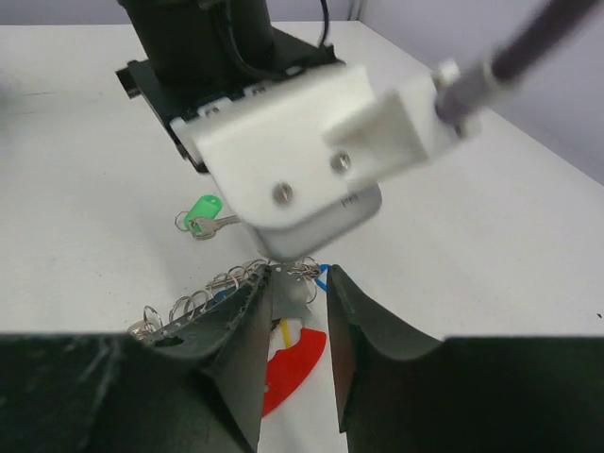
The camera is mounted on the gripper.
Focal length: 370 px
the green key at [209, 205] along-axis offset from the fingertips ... 6 inches
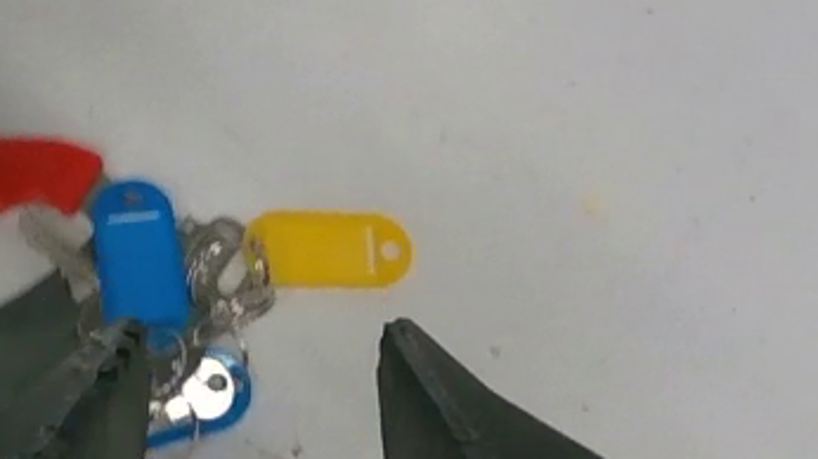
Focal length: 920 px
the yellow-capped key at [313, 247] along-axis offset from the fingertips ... 3 inches
